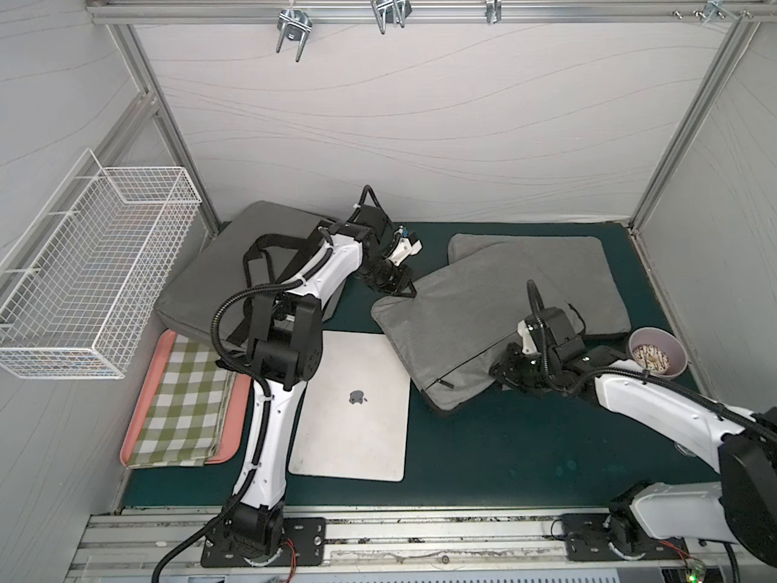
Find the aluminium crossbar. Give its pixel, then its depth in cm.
(100, 9), 77.9 cm
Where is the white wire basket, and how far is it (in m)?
(76, 294), 0.697 m
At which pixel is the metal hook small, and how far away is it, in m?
(493, 10), 0.798 m
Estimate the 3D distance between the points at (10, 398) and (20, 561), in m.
0.235
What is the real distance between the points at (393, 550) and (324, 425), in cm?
24.8
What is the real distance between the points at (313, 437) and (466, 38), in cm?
83.1
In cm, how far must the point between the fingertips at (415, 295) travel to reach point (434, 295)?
4.4
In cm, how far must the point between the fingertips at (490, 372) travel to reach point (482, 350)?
4.5
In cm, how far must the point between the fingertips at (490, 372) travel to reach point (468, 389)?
6.3
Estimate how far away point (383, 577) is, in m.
0.727
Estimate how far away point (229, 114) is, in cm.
99.9
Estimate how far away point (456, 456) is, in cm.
84.3
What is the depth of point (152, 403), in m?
0.904
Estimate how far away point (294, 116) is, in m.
1.011
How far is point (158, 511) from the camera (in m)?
0.803
